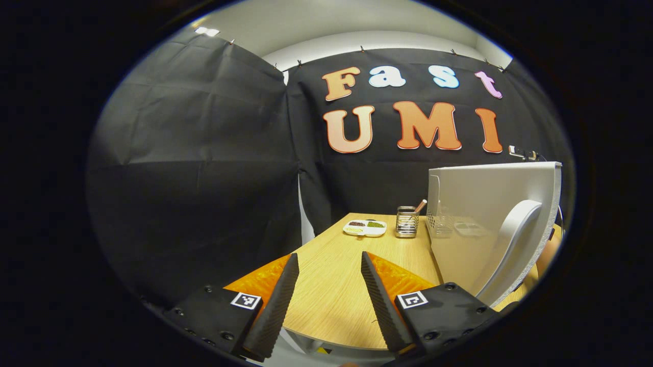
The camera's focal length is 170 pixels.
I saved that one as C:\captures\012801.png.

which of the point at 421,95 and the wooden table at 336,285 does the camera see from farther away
the point at 421,95
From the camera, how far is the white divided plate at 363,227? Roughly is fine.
about 0.60 m
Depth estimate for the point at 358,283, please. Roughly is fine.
about 0.26 m
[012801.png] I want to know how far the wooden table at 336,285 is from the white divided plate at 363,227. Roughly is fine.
about 0.36 m
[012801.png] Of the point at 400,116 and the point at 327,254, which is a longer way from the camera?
the point at 400,116
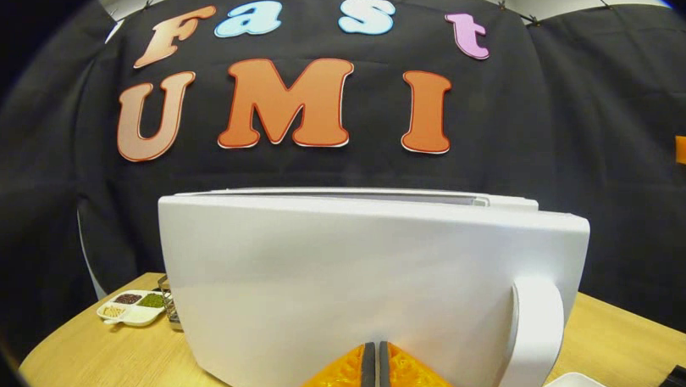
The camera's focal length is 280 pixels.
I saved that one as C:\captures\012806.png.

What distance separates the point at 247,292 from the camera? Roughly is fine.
about 0.18 m
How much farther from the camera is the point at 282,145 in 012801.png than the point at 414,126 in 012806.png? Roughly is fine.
0.19 m
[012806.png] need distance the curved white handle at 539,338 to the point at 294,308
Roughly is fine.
about 0.15 m
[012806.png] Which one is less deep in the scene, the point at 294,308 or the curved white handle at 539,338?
the curved white handle at 539,338
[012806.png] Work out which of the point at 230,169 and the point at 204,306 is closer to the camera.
the point at 204,306
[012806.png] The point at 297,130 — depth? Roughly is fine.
about 0.74 m
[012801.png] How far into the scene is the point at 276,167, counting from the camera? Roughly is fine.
about 0.86 m
